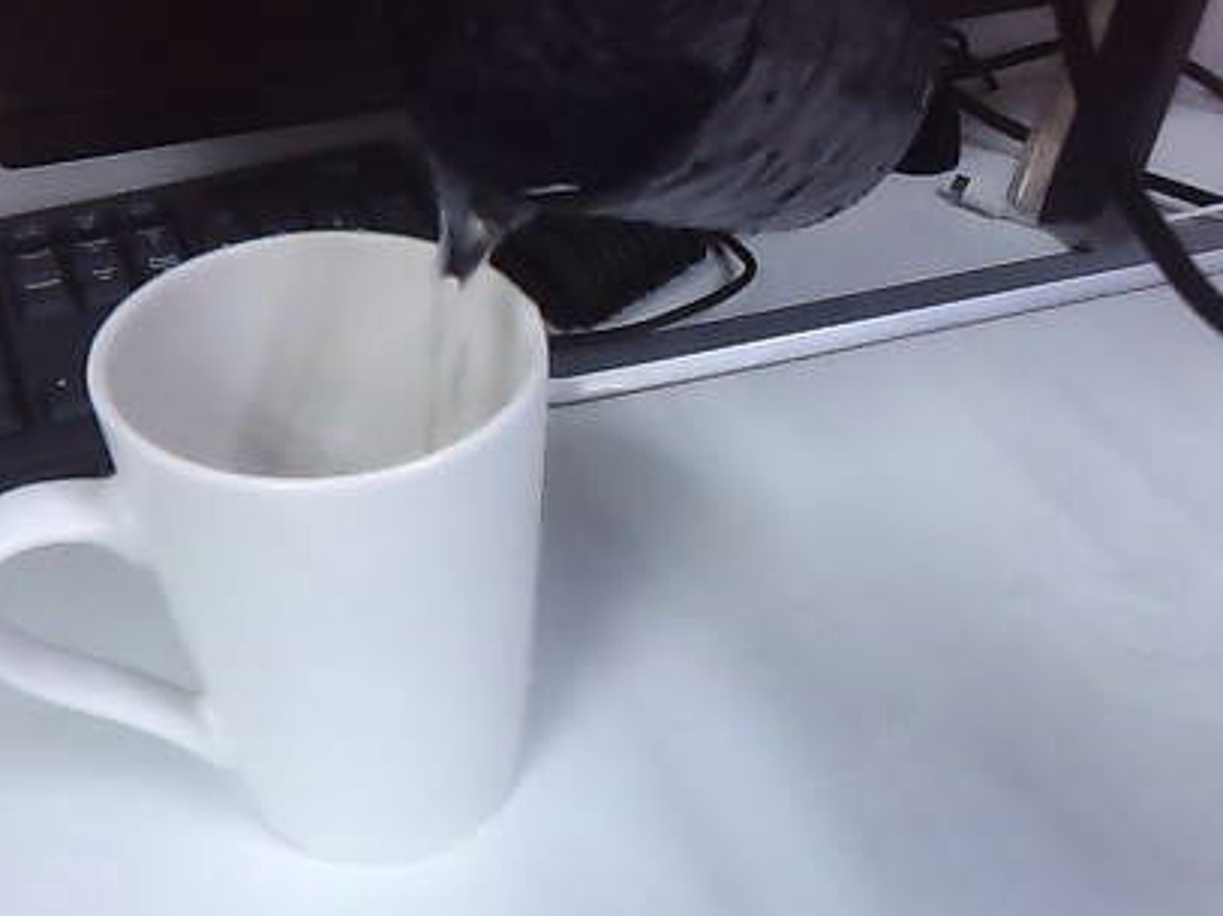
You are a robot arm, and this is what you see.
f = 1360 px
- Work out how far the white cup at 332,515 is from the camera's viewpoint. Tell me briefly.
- Roughly 236 mm.
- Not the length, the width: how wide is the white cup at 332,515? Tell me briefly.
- 102 mm wide.
